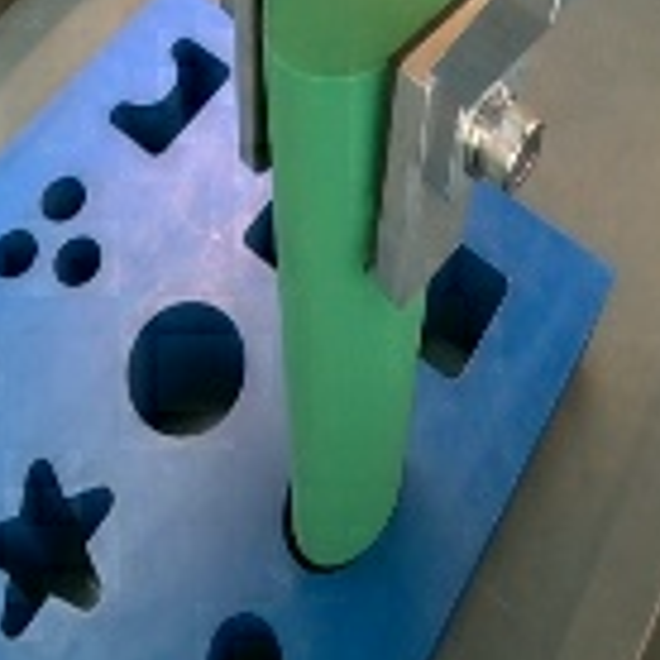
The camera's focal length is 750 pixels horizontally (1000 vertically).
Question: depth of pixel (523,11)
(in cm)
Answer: 10.6 centimeters

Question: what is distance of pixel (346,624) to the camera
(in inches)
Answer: 9.1 inches

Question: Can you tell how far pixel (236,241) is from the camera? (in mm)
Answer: 292 millimeters

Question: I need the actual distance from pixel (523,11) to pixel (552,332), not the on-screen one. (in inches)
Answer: 7.2 inches

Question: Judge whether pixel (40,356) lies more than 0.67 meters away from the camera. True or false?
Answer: false

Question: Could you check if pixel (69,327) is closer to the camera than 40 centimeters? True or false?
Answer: true

